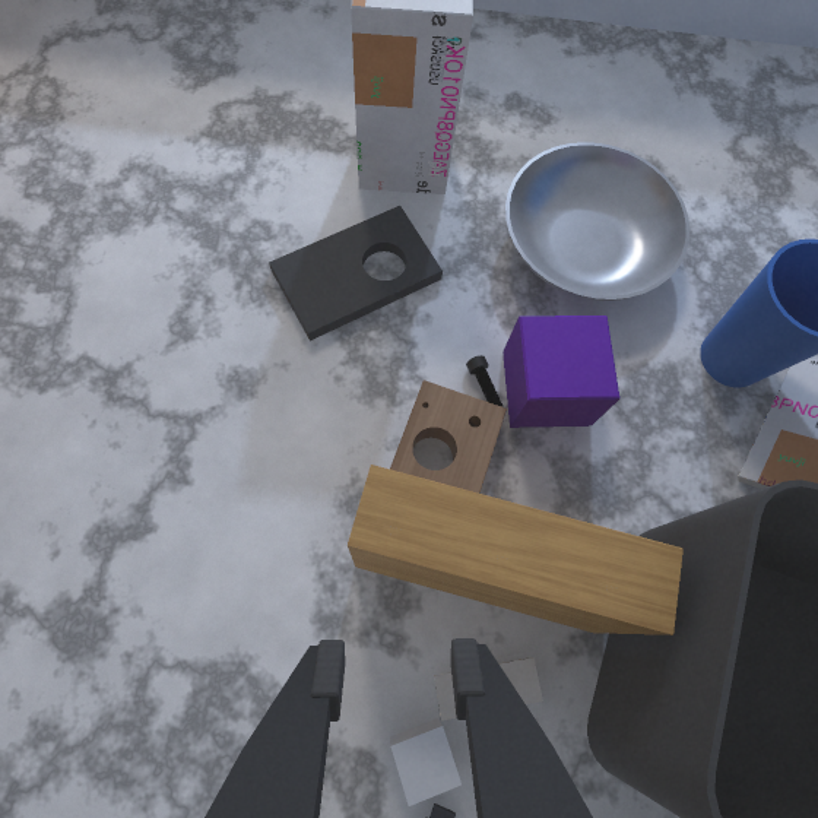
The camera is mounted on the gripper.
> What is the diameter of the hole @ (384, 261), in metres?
0.035
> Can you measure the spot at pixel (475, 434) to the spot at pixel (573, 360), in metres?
0.083
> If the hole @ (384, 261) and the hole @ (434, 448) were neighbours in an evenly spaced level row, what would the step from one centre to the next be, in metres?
0.160
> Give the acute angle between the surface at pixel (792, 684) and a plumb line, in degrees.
90
